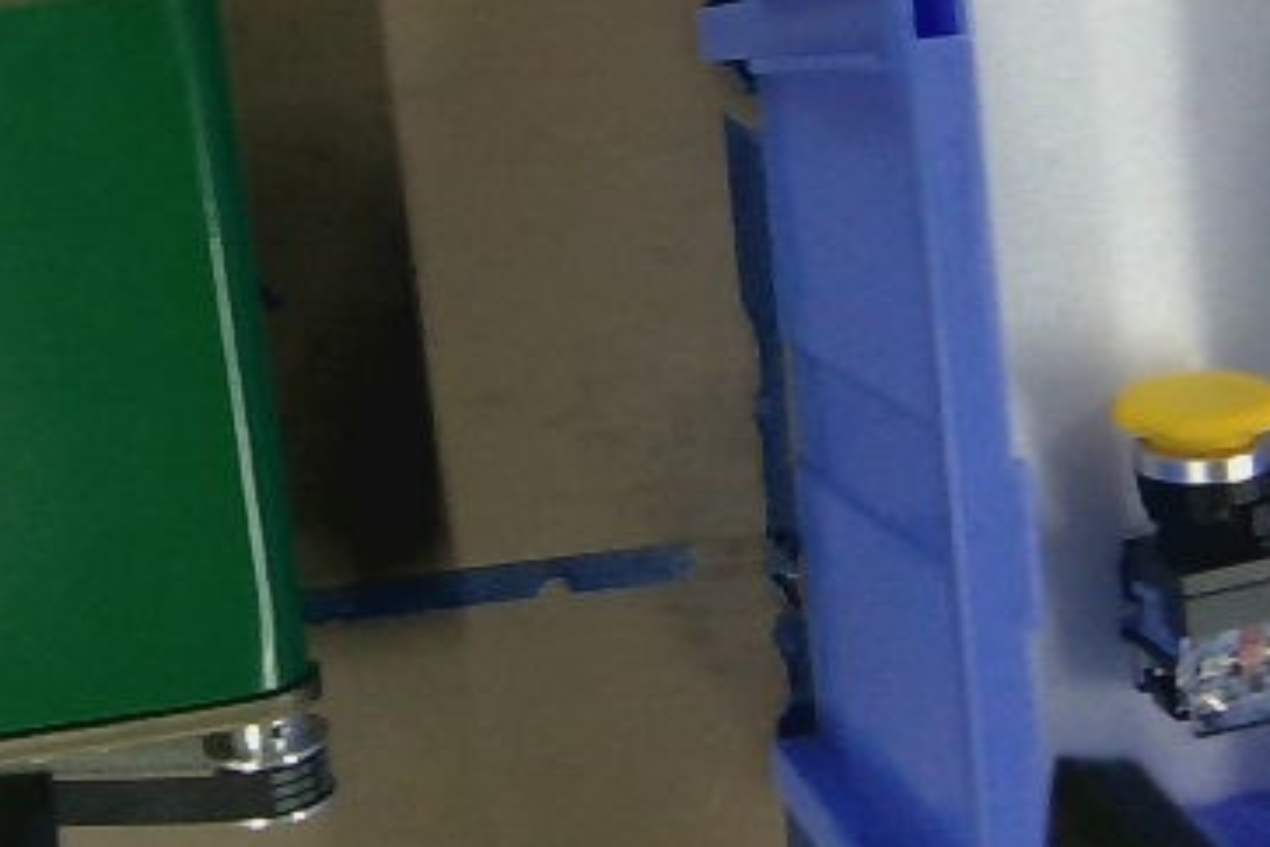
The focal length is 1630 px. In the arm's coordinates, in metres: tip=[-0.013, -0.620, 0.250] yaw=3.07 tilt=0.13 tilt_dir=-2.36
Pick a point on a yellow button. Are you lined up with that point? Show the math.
Yellow button: pixel (1212, 411)
Going straight down, the gripper lands at: (388, 437)
Error right in the picture ≈ 0.183 m
Error up in the picture ≈ 0.007 m
Picture right, in the arm's axes = (cos(yaw), sin(yaw)) = (cos(3.07), sin(3.07)) = (-0.997, 0.072)
Picture up, in the arm's axes = (-sin(yaw), cos(yaw)) = (-0.072, -0.997)
Move = error right × picture right + error up × picture up = 0.183 × (-0.997, 0.072) + 0.007 × (-0.072, -0.997) = (-0.183, 0.006) m
New position = tip + move = (-0.013, -0.620) + (-0.183, 0.006) = (-0.196, -0.614) m
Length of the move = √((-0.183)² + 0.006²) = 0.183 m
Lined up (within 0.02 m)? 0.183 ≥ 0.02, so no
